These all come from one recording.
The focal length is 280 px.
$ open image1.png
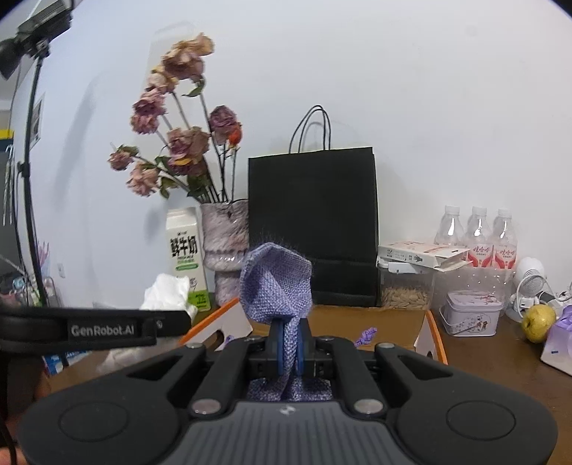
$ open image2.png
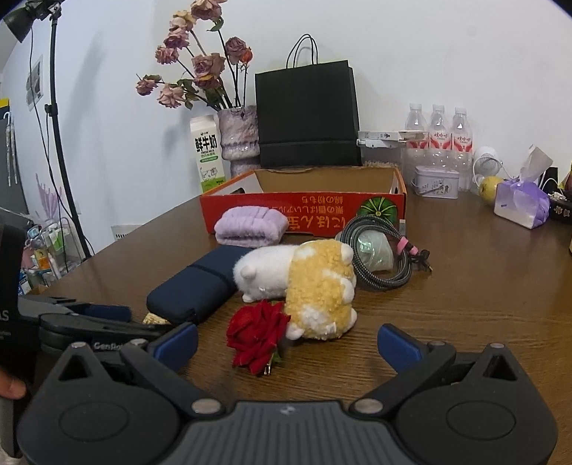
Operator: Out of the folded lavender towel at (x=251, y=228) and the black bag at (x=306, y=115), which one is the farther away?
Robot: The black bag.
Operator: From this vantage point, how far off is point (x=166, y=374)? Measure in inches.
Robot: 2.5 in.
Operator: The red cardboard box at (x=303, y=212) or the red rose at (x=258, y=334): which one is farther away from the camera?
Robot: The red cardboard box.
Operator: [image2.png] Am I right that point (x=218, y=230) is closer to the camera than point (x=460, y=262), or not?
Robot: No.
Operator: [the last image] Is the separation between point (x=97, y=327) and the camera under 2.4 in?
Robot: No.
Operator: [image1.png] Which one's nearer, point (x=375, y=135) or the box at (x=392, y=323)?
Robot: The box at (x=392, y=323).
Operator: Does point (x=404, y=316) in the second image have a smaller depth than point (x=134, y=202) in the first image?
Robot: Yes.
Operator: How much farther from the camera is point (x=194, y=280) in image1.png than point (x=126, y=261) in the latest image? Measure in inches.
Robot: 6.6 in.
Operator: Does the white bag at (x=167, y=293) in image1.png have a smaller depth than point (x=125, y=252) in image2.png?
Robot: Yes.
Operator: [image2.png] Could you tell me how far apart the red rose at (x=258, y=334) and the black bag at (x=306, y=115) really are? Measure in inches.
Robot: 23.0 in.
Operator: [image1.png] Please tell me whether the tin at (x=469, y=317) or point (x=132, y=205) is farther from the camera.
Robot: Point (x=132, y=205).
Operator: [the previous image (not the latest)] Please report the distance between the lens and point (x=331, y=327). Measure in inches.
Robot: 16.8 in.
